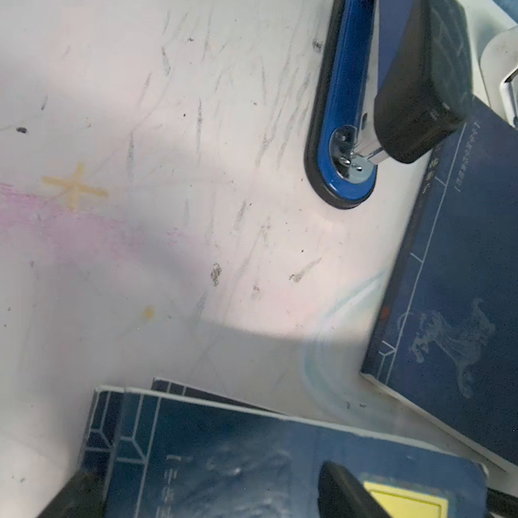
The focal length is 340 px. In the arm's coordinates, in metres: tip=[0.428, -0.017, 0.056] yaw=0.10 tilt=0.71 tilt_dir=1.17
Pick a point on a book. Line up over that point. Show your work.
Book: at (493, 335)
Spot straight below the gripper: (170, 429)
Error right in the image ≈ 0.183 m
Error up in the image ≈ 0.034 m
Image right, in the arm's axes = (cos(yaw), sin(yaw)) = (cos(0.10), sin(0.10)) = (0.995, 0.100)
Image up, in the arm's axes = (-sin(yaw), cos(yaw)) = (-0.100, 0.995)
Move = error right × image right + error up × image up = 0.183 × (0.995, 0.100) + 0.034 × (-0.100, 0.995) = (0.179, 0.052) m
New position = tip + move = (0.428, -0.017) + (0.179, 0.052) = (0.607, 0.035) m
Length of the move = √(0.179² + 0.052²) = 0.186 m
Already lined up (within 0.02 m)? 0.186 ≥ 0.02, so no
